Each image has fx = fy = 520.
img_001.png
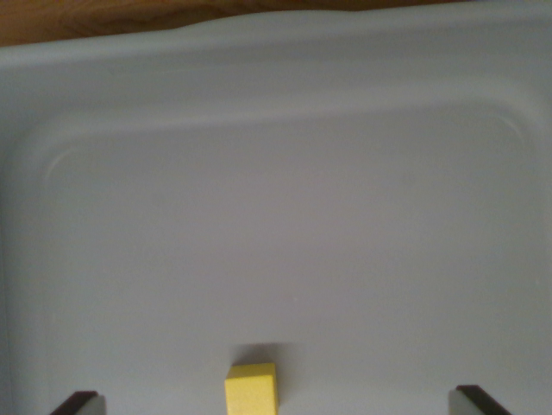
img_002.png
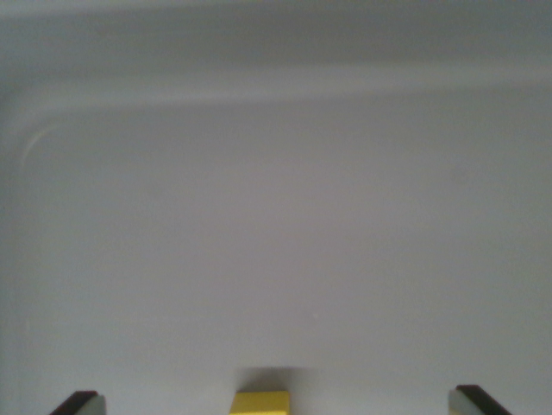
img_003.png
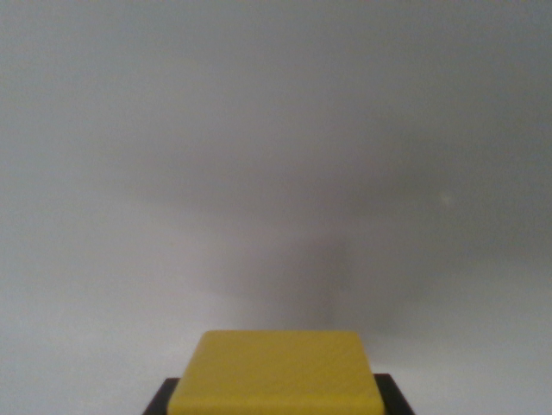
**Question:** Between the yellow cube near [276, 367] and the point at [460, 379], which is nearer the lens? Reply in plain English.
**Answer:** The yellow cube near [276, 367], it seems.

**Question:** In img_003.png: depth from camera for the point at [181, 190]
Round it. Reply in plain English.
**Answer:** Close to 19 cm.

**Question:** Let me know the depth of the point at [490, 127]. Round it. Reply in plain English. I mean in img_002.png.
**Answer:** Estimated at 42 cm.

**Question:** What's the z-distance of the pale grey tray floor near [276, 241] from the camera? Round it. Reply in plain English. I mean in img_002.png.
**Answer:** Its depth is about 43 cm.

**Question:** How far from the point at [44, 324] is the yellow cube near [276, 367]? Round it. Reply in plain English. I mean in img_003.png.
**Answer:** Roughly 11 cm in a straight line.

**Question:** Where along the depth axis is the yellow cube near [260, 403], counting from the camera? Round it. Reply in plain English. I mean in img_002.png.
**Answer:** The camera is 41 cm from the yellow cube near [260, 403].

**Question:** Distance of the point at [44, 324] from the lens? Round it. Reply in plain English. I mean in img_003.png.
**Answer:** 20 cm.

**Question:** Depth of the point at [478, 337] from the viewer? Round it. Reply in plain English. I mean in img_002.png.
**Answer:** It's about 42 cm away.

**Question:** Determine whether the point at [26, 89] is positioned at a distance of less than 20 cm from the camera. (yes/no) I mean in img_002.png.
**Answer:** No

